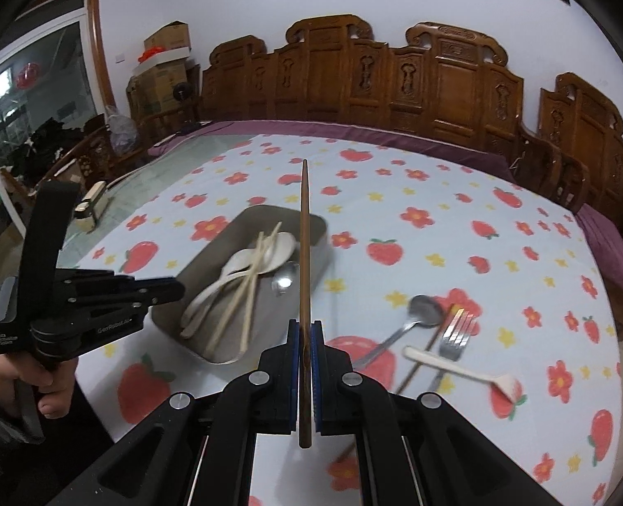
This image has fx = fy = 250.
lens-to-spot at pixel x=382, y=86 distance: 1.05 m.
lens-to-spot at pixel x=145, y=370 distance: 0.22 m.
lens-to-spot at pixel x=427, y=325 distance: 0.24 m.
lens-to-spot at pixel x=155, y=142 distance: 1.48 m.
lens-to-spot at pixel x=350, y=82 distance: 1.12 m.
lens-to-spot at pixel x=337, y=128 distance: 1.15 m.
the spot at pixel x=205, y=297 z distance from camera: 0.26 m.
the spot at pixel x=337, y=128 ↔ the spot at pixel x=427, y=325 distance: 1.14 m.
